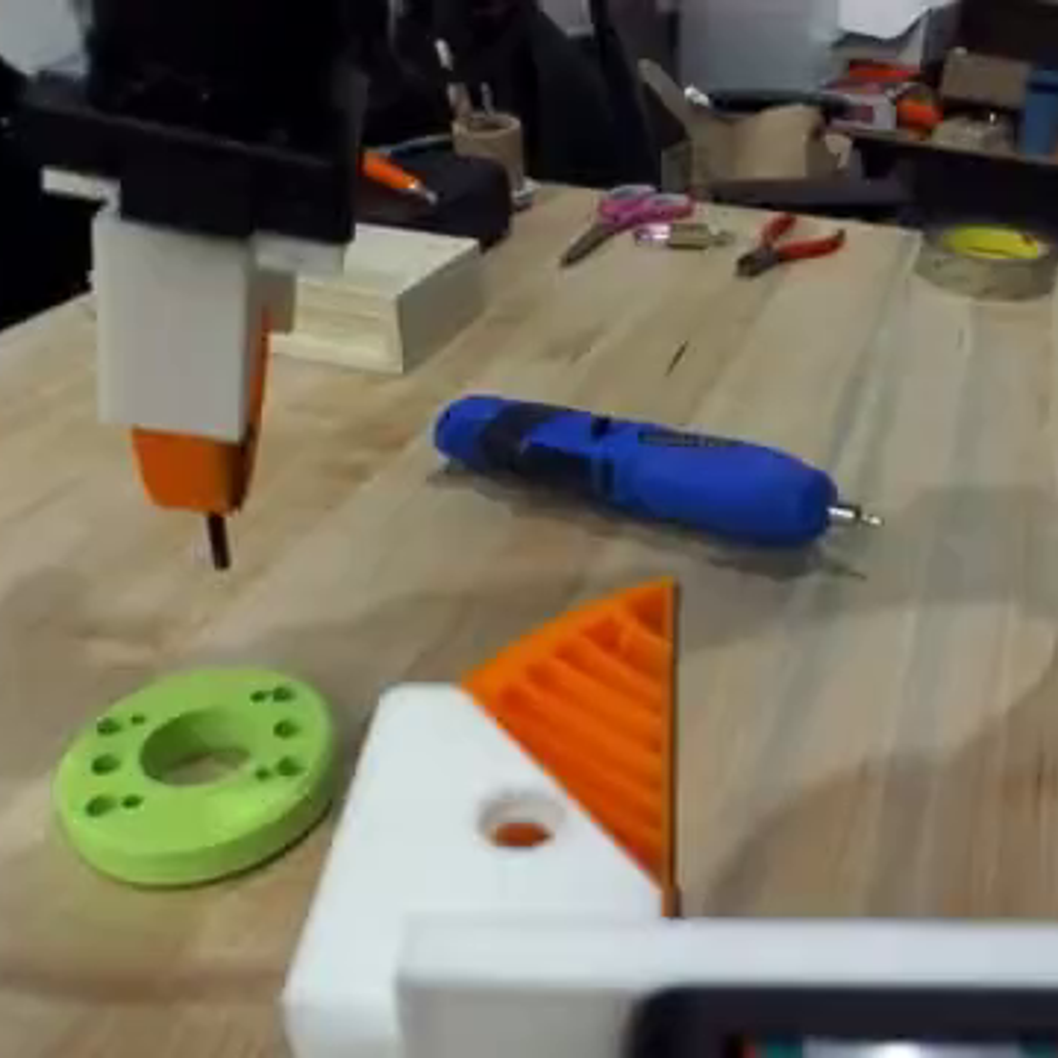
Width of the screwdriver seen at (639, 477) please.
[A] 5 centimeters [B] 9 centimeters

A

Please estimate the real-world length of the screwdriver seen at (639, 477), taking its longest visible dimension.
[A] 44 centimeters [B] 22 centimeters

B

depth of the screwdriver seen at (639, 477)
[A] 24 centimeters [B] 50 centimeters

B

